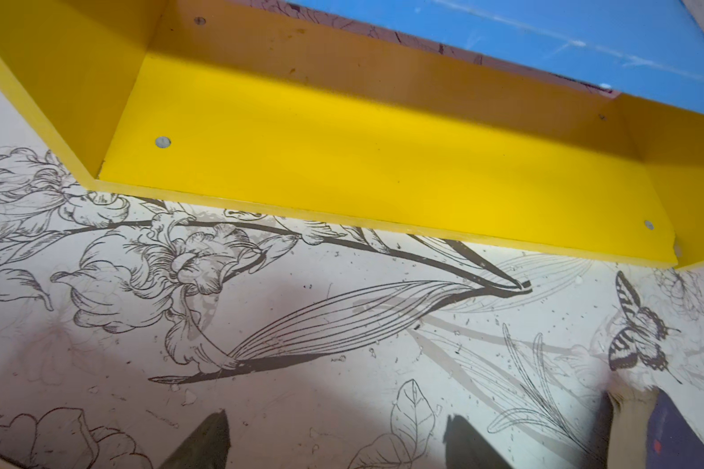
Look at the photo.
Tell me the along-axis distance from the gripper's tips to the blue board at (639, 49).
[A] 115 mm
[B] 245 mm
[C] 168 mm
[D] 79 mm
[D]
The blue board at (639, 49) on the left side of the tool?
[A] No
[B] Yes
[A]
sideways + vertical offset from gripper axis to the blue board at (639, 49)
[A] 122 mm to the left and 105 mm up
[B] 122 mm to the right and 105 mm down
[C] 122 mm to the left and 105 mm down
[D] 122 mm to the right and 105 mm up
[D]
